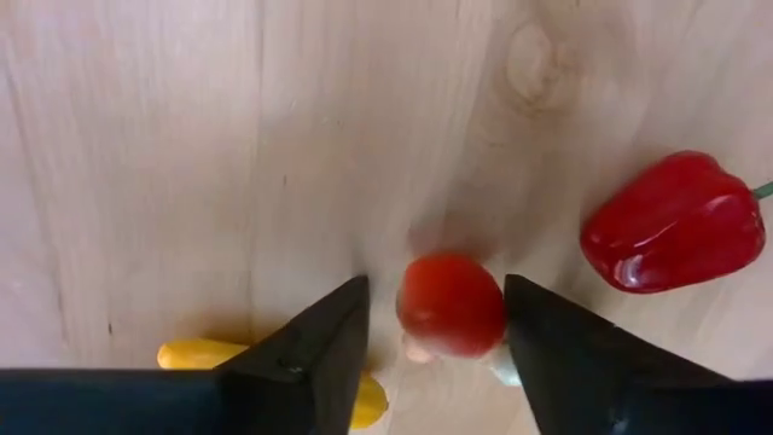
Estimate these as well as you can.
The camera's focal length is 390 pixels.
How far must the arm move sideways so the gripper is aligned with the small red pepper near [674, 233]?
0.055 m to the right
